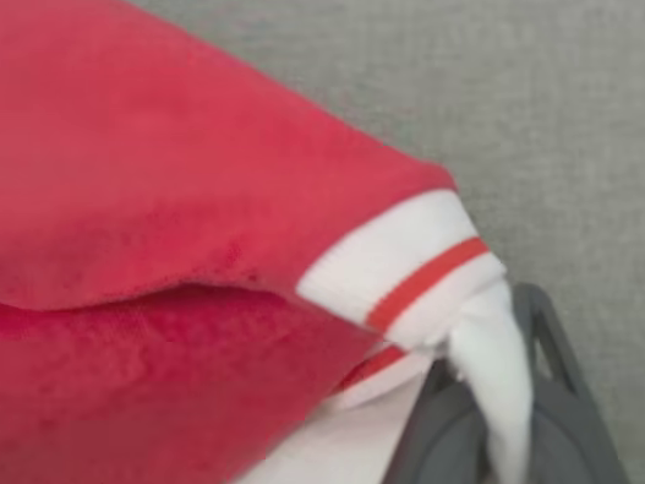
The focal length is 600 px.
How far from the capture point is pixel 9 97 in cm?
13.1

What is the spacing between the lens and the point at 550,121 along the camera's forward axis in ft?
0.58

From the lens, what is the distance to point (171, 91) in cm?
12.5

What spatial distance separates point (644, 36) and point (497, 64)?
5.1 cm

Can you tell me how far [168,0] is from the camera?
241 mm

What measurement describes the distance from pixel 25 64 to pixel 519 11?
14.3cm

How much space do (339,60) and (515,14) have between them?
6.2 cm

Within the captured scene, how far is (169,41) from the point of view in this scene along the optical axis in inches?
5.37

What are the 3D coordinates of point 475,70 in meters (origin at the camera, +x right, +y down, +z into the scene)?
(0.049, -0.057, 0.192)

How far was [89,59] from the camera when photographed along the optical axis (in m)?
0.13

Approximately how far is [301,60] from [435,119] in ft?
0.17

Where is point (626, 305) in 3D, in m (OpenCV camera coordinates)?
(0.082, 0.017, 0.150)

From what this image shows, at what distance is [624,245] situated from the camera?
156 mm

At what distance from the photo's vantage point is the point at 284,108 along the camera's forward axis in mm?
121

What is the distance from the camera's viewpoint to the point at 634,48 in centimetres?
18.0

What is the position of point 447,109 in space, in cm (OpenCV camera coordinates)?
(3.9, -4.2, 18.8)
